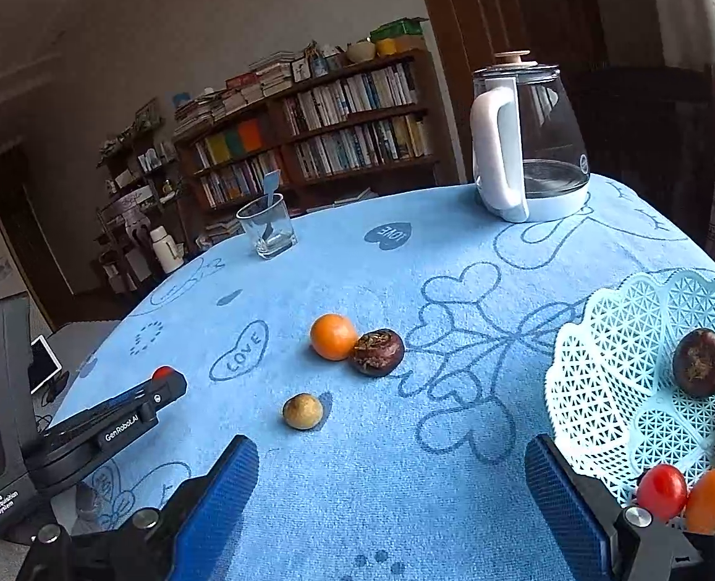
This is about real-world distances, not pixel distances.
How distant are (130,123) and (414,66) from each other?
223.4cm

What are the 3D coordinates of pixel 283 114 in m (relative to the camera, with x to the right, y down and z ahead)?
(-0.399, -0.935, 1.828)

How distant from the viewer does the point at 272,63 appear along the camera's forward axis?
1.64 meters

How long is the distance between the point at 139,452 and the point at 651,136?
4.564 ft

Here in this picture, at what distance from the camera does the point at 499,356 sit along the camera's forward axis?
25.0cm

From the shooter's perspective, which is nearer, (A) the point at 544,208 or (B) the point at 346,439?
(B) the point at 346,439

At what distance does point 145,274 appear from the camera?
81.57 inches

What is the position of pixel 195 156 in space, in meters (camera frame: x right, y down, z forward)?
(-1.054, -0.893, 2.210)

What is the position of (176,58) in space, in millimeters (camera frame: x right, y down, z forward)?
(-1215, -1570, 1968)

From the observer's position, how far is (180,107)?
1.97 metres

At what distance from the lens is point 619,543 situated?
0.05m

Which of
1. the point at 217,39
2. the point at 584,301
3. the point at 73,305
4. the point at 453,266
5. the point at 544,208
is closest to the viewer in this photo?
the point at 584,301

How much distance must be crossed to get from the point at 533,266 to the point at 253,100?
190.1cm

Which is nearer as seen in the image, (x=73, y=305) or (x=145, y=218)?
(x=145, y=218)

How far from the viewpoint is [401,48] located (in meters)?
1.43

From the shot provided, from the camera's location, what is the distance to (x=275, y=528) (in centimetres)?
18.8

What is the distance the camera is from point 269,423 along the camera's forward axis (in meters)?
0.27

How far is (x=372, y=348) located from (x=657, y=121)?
1.16 m

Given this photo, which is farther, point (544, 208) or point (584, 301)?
point (544, 208)

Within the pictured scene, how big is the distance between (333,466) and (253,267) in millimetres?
358

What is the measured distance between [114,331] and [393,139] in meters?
1.55

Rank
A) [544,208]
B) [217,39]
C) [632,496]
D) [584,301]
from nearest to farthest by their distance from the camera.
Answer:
1. [632,496]
2. [584,301]
3. [544,208]
4. [217,39]

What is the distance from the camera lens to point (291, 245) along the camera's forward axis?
0.53m
